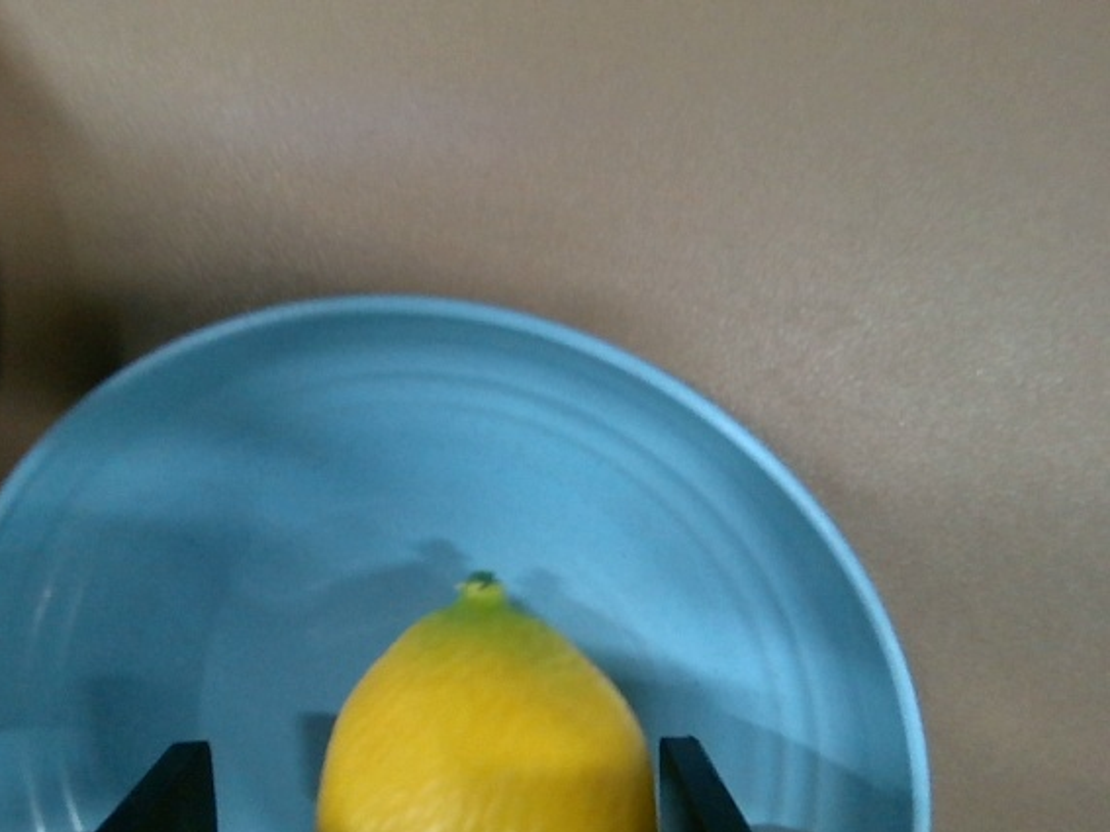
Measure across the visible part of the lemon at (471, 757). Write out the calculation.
Real span ≈ 5.8 cm
Endpoints: (325, 757), (648, 757)
Apparent span = 648 - 325 = 323 px
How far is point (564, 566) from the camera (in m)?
0.164
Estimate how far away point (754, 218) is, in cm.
15.4
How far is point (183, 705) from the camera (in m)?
0.181
